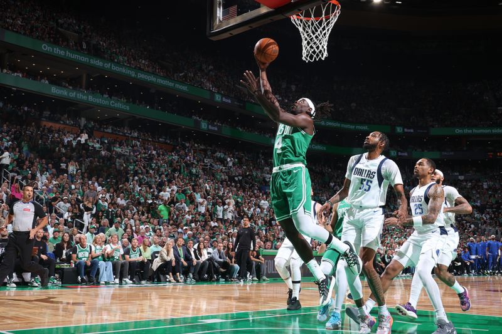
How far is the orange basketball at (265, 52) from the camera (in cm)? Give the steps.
Opposite edges: (266, 37), (266, 63)
Actual size ≈ 30.3 cm
Size in pixels = 63 − 37 = 26 px
Focal length ≈ 500 px
Depth = focal length × actual size / size in pixels = 500 × 30.3 / 26 = 582.7 cm
